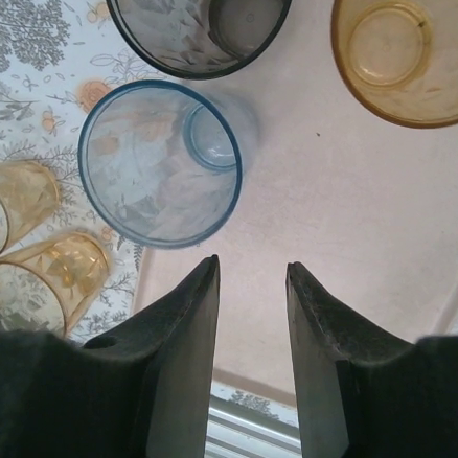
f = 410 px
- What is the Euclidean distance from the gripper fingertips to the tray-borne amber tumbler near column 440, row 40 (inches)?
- The gap from the gripper tips to the tray-borne amber tumbler near column 440, row 40 is around 9.2 in.
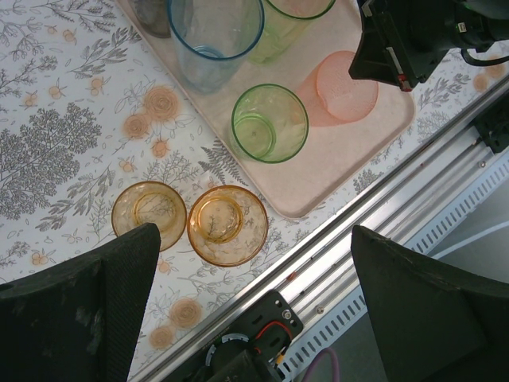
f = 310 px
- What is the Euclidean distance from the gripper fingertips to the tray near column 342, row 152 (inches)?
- The gap from the gripper tips to the tray near column 342, row 152 is around 12.9 in.
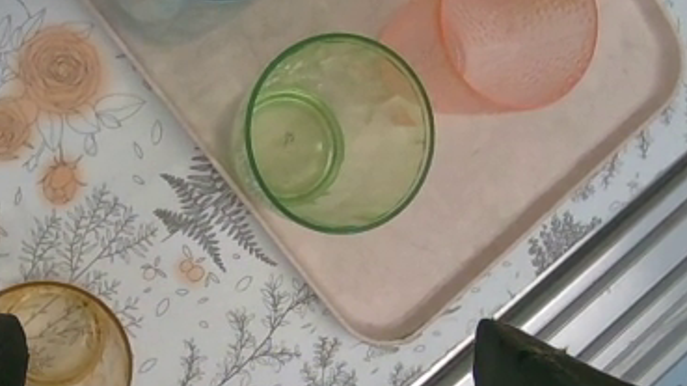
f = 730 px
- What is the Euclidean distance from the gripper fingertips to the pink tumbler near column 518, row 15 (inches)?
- The gap from the gripper tips to the pink tumbler near column 518, row 15 is around 9.0 in.
